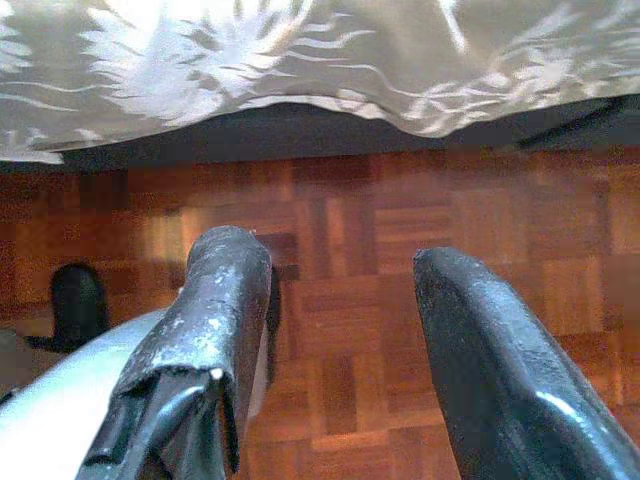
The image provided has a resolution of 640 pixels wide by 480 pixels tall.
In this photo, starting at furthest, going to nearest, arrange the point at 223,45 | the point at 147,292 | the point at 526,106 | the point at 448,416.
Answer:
the point at 147,292, the point at 526,106, the point at 223,45, the point at 448,416

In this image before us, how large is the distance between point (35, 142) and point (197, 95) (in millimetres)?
171

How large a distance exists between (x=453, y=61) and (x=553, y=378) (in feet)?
1.005

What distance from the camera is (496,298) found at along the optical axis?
2.70 inches

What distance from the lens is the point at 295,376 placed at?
0.677 metres

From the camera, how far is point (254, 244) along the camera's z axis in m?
0.089

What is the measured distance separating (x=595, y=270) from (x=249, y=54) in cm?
72.2

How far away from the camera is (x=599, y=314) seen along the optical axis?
2.350ft

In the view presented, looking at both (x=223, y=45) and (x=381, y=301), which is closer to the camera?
(x=223, y=45)

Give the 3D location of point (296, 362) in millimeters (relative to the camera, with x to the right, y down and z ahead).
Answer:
(-36, 216, 676)

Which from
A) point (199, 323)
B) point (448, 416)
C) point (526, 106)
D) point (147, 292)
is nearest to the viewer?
point (199, 323)

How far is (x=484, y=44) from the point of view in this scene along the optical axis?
11.87 inches

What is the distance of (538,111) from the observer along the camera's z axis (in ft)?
1.501

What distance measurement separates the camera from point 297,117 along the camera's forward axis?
0.411m

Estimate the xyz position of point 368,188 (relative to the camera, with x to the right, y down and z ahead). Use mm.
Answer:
(85, -79, 670)

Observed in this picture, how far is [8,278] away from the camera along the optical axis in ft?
2.087

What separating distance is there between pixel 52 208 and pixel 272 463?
0.560m

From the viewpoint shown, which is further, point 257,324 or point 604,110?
point 604,110

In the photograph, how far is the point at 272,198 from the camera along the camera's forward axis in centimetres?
65.9

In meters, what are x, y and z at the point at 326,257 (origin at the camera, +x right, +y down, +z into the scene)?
(0.015, 0.037, 0.670)

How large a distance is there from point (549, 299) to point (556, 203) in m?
0.172

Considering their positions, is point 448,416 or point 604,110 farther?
point 604,110

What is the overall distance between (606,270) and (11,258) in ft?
3.333
